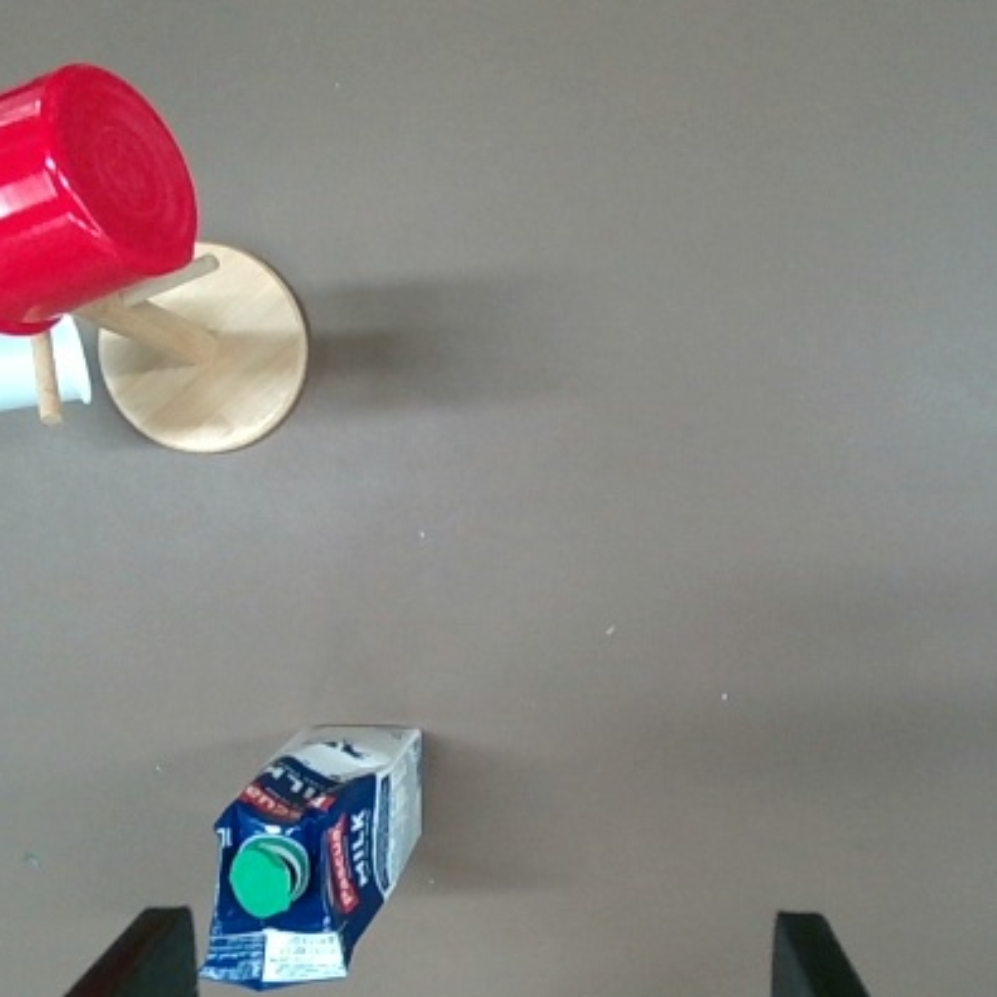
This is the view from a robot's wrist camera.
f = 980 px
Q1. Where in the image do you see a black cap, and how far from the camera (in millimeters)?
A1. Not visible.

Q2. Locate a round-based wooden stand and estimate the distance from the camera (millimeters).
A2. (203, 352), 577 millimetres

Q3. is there a green round cap here
(yes/no)
A3. Yes.

Q4. Locate the red ribbed cup with one point.
A4. (39, 193)

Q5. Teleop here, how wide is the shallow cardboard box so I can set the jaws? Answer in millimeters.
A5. Shallow cardboard box not found.

